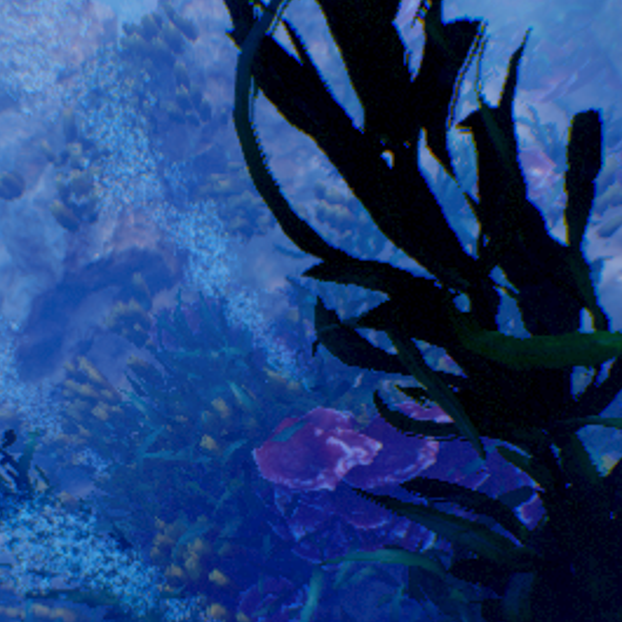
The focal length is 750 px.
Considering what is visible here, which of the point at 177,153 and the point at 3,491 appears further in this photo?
the point at 177,153

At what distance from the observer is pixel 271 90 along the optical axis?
166cm

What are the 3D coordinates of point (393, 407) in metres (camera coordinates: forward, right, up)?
(6.45, 0.64, -0.83)

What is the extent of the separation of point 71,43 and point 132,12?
10600mm

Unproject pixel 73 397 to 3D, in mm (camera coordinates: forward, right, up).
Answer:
(8897, -2949, -1061)

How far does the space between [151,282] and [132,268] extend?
15.3 inches

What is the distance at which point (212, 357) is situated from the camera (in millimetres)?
8184

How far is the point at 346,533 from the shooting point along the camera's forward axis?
6.47 metres

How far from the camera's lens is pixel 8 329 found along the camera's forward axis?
31.0ft

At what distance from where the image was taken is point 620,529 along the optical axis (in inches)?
102

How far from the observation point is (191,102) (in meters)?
9.41

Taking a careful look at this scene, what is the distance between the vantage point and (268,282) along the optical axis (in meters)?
9.57

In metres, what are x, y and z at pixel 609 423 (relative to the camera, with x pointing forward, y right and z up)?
(2.23, 0.80, -0.33)

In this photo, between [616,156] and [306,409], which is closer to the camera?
[306,409]

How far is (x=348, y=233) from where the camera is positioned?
9492 millimetres

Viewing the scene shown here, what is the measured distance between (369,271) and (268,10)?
535 millimetres

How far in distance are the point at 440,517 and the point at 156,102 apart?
8066 millimetres

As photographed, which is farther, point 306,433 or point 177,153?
point 177,153

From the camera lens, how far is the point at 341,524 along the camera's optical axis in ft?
21.5

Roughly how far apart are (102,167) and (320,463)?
4.76 meters

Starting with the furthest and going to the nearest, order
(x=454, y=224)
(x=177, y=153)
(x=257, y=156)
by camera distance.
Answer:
1. (x=177, y=153)
2. (x=454, y=224)
3. (x=257, y=156)

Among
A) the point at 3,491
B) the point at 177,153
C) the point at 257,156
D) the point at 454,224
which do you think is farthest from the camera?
the point at 177,153

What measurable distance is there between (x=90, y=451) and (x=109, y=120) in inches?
164
